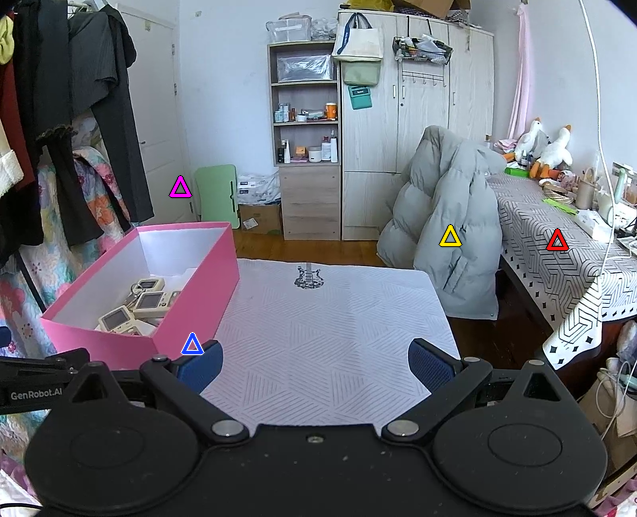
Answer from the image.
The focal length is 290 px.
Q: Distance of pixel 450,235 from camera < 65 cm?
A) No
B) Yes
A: A
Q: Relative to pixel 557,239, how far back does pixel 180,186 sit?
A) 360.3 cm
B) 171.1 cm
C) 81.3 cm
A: B
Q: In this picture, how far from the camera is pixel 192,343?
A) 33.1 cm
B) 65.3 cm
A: A
